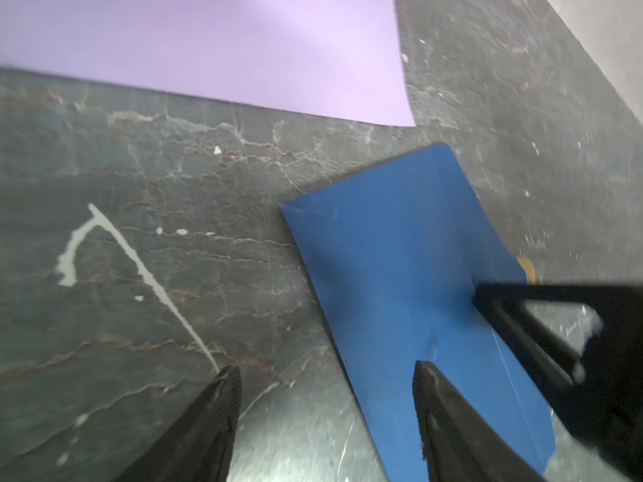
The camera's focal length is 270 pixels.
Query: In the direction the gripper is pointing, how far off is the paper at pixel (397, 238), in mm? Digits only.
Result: 73
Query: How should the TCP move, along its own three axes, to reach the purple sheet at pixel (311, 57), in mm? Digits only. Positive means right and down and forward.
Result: (-9, -100, 104)
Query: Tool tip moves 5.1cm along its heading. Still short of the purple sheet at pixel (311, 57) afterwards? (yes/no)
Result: yes
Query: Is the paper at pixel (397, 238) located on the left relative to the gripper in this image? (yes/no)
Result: no
